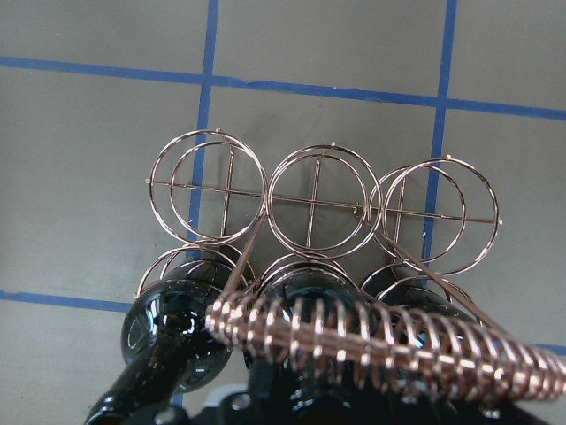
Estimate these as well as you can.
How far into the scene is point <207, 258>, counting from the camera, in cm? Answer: Measured from the camera, point <207, 258> is 40.4cm away.
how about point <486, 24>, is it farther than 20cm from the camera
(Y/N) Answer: Y
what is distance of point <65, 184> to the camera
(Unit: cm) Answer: Point <65, 184> lies at roughly 41.8cm from the camera.
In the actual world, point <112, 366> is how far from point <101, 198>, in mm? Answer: Between point <112, 366> and point <101, 198>, the distance is 175mm.
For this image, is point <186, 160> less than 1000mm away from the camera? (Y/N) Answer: Y
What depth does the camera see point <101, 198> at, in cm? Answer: The depth of point <101, 198> is 41.8cm.
